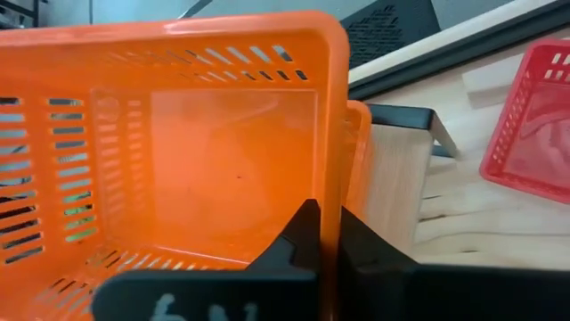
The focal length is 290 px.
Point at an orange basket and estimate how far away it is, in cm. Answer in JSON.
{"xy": [171, 119], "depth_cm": 17.7}
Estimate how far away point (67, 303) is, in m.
0.159
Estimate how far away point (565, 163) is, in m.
0.247
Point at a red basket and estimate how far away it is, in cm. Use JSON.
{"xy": [525, 164], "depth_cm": 26.2}
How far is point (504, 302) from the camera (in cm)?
3.4
